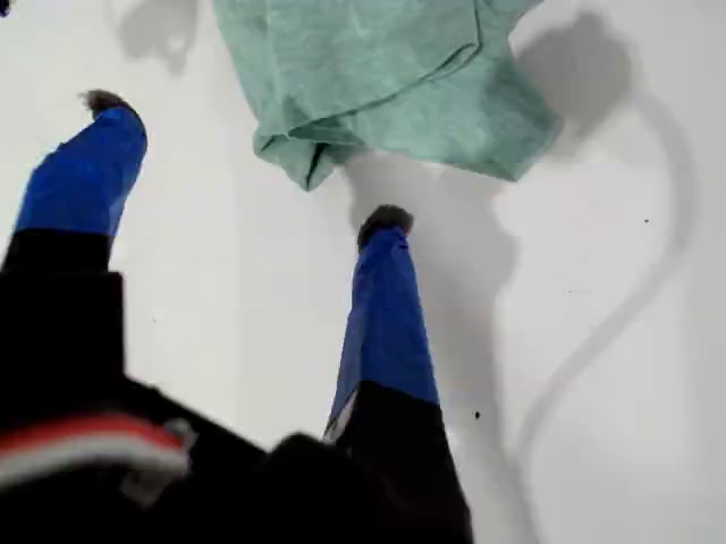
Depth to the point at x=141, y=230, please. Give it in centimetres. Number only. 39.6
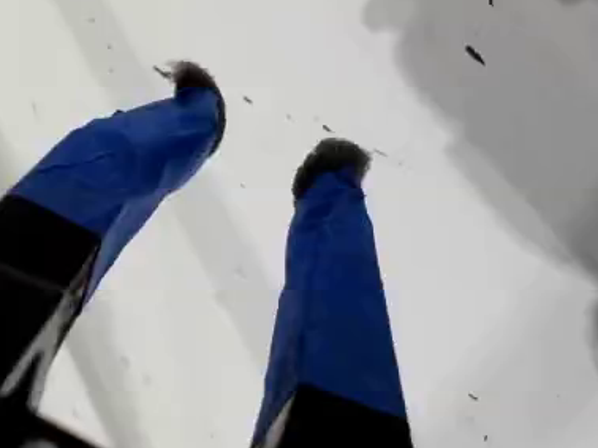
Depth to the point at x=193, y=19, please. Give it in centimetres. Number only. 27.0
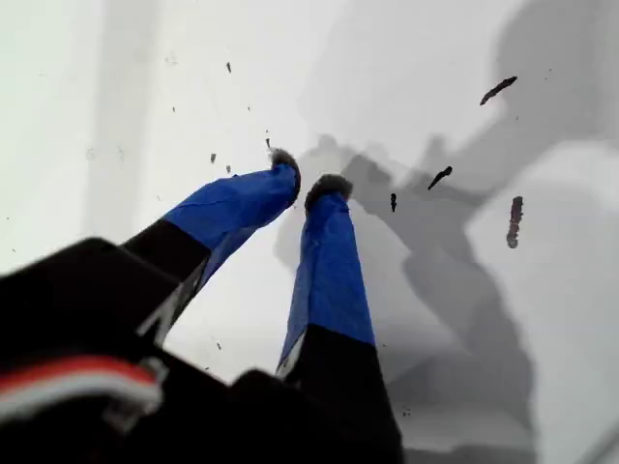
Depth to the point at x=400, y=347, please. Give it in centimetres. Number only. 18.3
